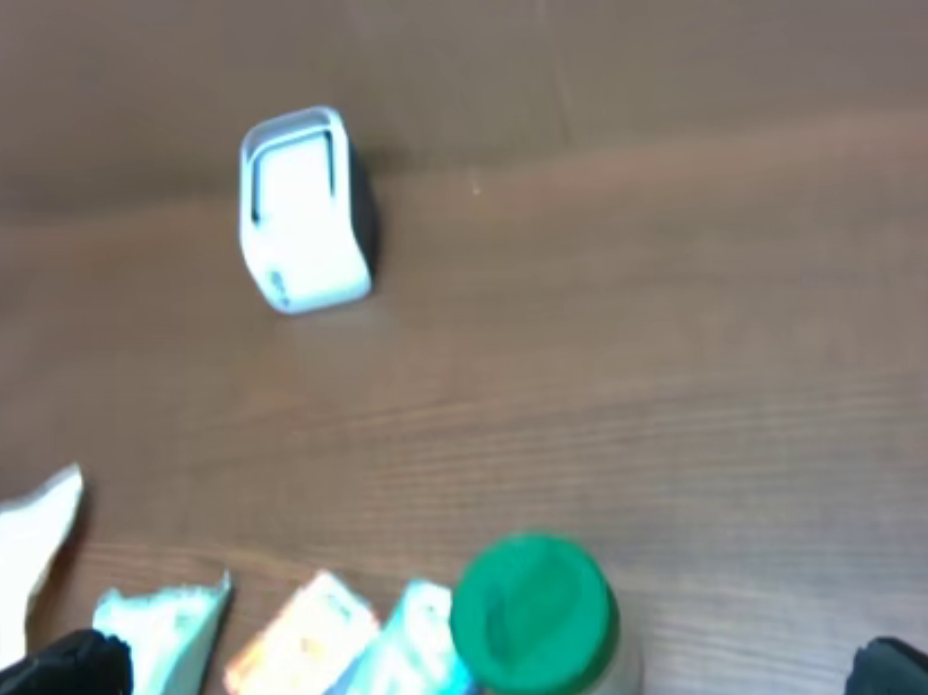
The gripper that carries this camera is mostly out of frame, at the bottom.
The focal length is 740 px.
Looking at this frame, should the TCP go left to align with the green-lidded jar?
(A) No
(B) Yes
-> (A)
Along the gripper's pointing direction, how far is the fingertip plane from the green-lidded jar?
(A) 52.1 centimetres
(B) 14.2 centimetres
(C) 27.2 centimetres
-> (B)
